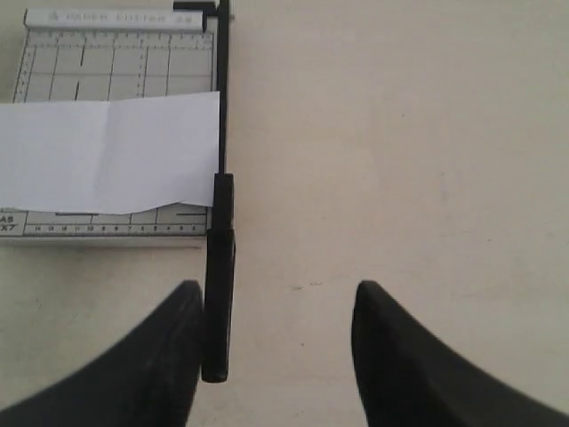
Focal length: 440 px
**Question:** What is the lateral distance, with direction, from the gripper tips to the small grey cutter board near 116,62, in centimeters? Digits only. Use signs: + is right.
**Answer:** -14.5

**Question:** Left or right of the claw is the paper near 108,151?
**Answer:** left

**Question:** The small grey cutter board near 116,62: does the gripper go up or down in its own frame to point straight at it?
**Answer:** up

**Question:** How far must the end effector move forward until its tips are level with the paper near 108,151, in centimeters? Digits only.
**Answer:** 25.9

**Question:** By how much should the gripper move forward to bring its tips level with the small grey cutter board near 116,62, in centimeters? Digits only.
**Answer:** 31.7

